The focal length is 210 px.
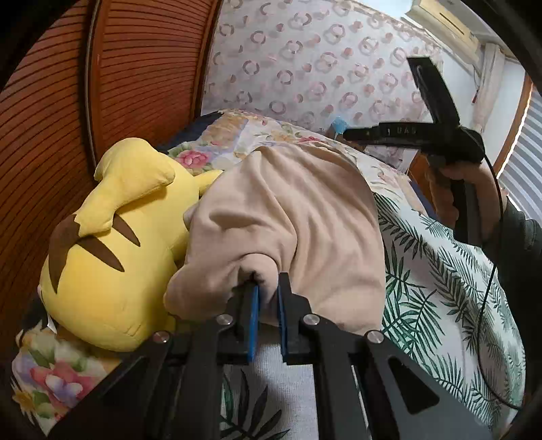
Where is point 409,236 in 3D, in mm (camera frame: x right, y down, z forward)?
(189, 15, 235)

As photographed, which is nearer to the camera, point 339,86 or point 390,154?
point 339,86

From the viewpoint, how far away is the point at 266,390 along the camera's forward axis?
0.301ft

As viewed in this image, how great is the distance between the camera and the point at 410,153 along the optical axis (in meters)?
1.81

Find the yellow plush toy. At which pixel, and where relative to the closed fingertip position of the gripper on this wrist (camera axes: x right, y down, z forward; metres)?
[112,257], offset (-0.202, 0.007, 0.080)

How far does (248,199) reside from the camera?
0.16 meters

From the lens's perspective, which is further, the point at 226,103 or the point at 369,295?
the point at 226,103

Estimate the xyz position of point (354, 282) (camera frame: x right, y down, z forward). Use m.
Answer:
(0.059, 0.039, 0.131)

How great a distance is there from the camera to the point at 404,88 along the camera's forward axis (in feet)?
4.43

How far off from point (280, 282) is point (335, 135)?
1873 mm

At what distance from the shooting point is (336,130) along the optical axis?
1.70 meters

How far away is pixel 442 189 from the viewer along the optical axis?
0.581 ft

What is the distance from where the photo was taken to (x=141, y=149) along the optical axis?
279mm

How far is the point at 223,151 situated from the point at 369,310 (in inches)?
27.75

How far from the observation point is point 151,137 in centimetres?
66.5

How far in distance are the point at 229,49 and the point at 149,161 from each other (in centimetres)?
184.6

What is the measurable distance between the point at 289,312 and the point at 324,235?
0.07m

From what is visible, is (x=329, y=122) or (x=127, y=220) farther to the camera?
(x=329, y=122)

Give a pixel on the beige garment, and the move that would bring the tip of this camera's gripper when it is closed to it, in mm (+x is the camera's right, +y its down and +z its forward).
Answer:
(288, 210), offset (15, -46, 26)
